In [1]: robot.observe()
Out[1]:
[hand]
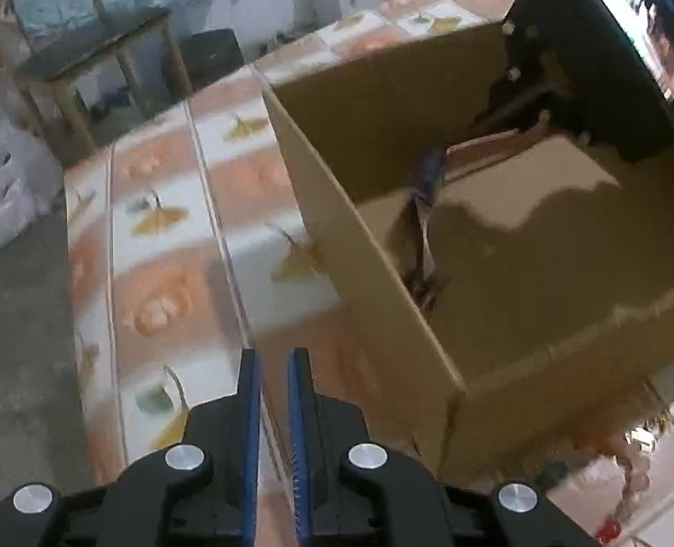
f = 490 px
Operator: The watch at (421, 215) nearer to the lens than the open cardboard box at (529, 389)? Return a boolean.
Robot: false
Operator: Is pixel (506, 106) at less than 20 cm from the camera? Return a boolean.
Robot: false
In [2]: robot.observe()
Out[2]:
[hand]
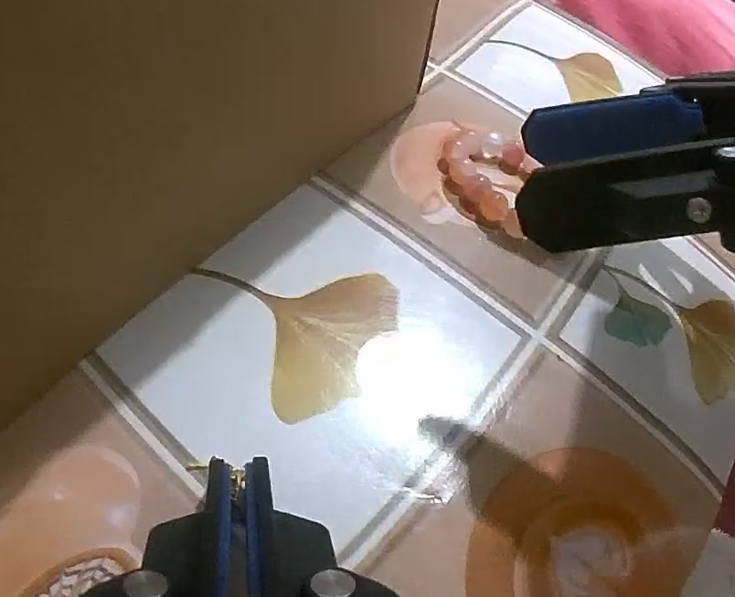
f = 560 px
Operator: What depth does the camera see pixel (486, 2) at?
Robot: 27.2 cm or so.
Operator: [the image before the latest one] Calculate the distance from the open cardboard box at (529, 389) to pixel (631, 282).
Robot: It's about 17.8 cm.
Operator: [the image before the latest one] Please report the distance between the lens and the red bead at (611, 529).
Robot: Maybe 18.4 cm.
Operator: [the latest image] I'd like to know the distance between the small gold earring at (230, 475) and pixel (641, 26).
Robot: Straight line: 36.3 cm.
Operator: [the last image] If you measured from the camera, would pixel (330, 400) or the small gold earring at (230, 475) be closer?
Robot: The small gold earring at (230, 475) is closer.
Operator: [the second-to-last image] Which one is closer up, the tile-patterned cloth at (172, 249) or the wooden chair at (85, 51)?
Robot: The tile-patterned cloth is nearer the lens.
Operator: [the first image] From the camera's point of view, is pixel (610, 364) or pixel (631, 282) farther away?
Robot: I'd go with pixel (631, 282).
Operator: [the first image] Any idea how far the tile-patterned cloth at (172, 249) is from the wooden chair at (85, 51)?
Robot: It's about 94.9 cm.
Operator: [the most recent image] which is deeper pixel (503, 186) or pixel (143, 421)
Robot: Pixel (503, 186), it's more distant.
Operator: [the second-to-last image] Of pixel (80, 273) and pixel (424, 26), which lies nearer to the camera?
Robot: Pixel (80, 273).
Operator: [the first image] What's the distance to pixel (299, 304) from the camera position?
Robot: Looks like 30.5 cm.
